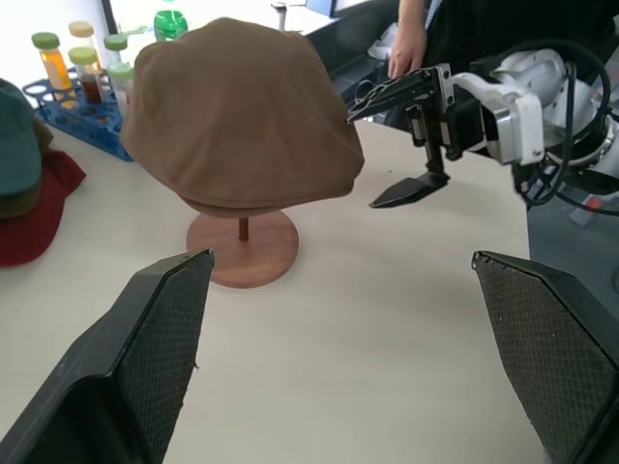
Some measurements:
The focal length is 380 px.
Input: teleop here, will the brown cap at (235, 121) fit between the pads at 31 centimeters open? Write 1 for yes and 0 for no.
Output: 1
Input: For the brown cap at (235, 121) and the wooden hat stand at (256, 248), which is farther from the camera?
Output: I think the wooden hat stand.
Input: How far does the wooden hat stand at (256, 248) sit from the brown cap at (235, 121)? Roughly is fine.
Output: Approximately 20 centimeters.
